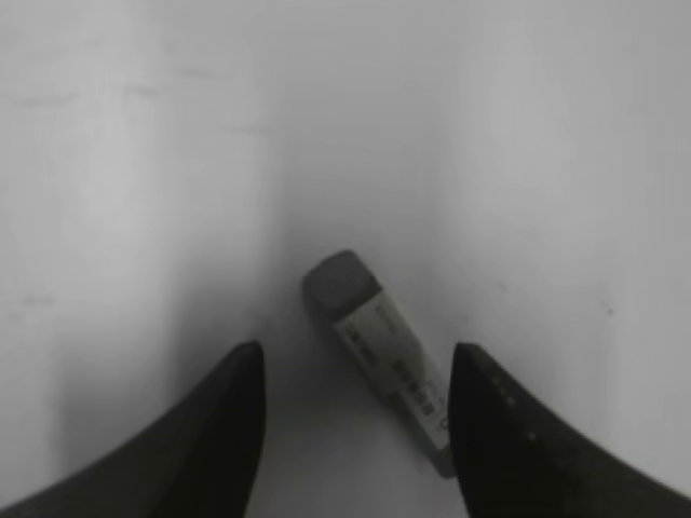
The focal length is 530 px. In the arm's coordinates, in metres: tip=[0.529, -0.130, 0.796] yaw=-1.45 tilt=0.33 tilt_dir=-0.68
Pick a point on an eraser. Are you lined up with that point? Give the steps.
Eraser: at (380, 357)
Going straight down, the gripper lands at: (335, 359)
Error right in the picture ≈ 0.009 m
Error up in the picture ≈ 0.005 m
Picture right, in the arm's axes = (cos(yaw), sin(yaw)) = (cos(-1.45), sin(-1.45)) = (0.121, -0.993)
Picture up, in the arm's axes = (-sin(yaw), cos(yaw)) = (0.993, 0.121)
Move = error right × picture right + error up × picture up = 0.009 × (0.121, -0.993) + 0.005 × (0.993, 0.121) = (0.006, -0.008) m
New position = tip + move = (0.529, -0.130) + (0.006, -0.008) = (0.535, -0.138) m
Distance to move = √(0.006² + (-0.008)²) = 0.010 m
Lined up (within 0.02 m)? 0.010 < 0.02, so yes
